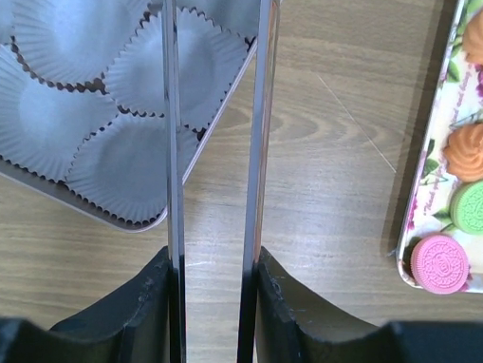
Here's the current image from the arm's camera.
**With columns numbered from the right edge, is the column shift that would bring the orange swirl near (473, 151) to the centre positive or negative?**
positive

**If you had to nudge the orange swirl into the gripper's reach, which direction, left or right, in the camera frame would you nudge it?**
left

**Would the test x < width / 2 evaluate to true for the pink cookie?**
no

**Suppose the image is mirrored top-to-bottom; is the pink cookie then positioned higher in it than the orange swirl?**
yes

